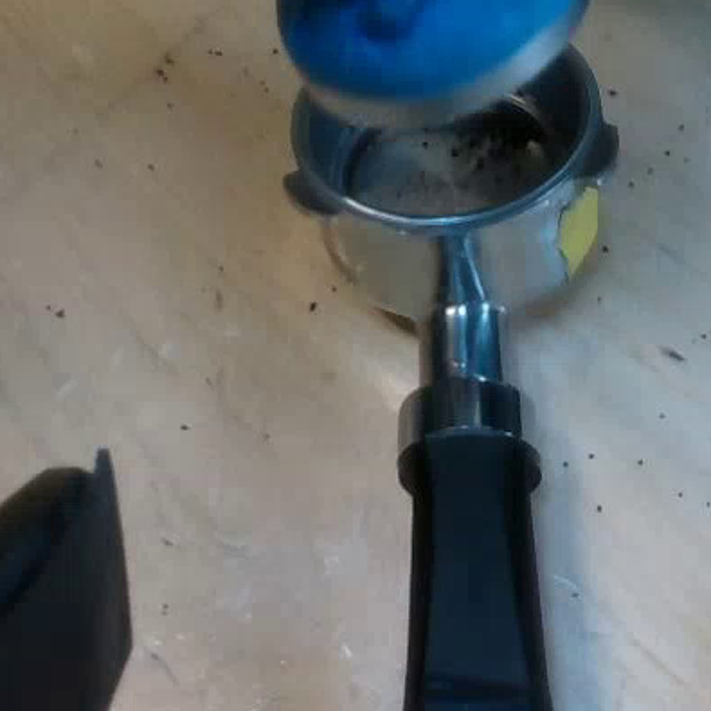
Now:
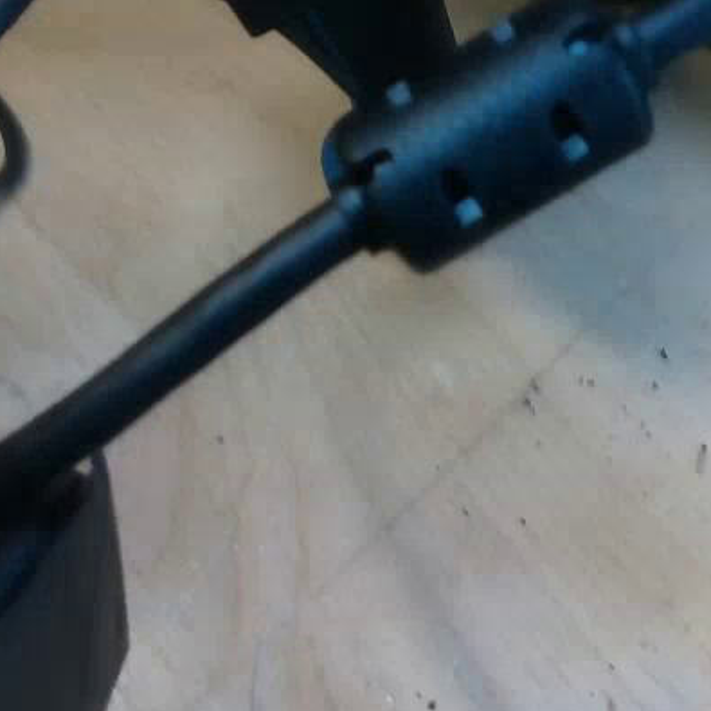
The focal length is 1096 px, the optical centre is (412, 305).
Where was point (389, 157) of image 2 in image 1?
moved
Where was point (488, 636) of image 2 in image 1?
[114, 257]
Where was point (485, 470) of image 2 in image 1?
[118, 130]
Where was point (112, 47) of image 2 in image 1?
out of view
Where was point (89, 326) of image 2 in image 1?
out of view
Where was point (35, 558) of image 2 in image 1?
on the gripper
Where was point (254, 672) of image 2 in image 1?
out of view
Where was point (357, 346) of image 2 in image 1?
[0, 37]
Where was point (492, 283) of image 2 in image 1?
out of view
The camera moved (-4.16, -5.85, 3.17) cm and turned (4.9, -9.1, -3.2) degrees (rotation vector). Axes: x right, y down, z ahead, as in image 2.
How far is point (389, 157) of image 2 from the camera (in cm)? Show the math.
Same point in image 1: it moved, so can't triangulate
Depth ~ 11.0 cm
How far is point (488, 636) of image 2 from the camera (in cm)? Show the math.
Same point in image 1: (114, 257)
Lens distortion: small
With the camera's turn undone = (114, 257) rotated by (-4.9, 9.1, 3.2) degrees = (295, 340)
Shift in y = 340 - 636 = -296 px
Pixels from centre = 340 - 305 = 35 px
Depth = (focal length * move down - pixels from centre * move ahead) / shift = (1096 * (-5.85) - 35 * 3.17) / (-296) = (-6411.6 - 110.95) / (-296) = -6522.55 / (-296) = 22.0 cm
